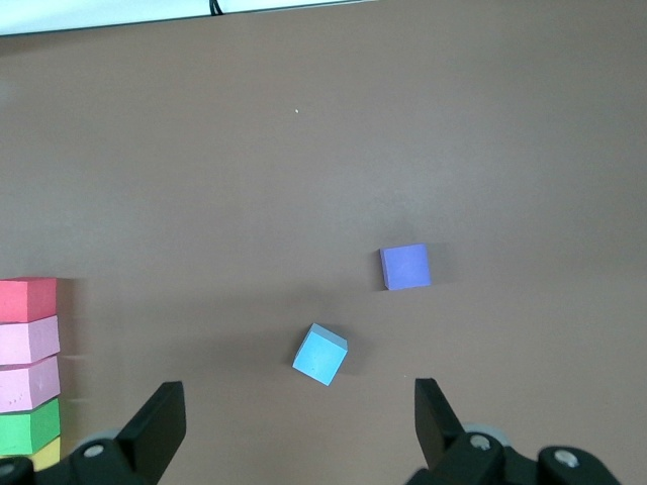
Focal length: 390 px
- Tool tip moves 60 cm along its heading. Still short of the blue block at (321, 353) afterwards?
- nope
- lateral offset of the blue block at (321, 353) from the gripper fingers?
- right by 0.9 cm
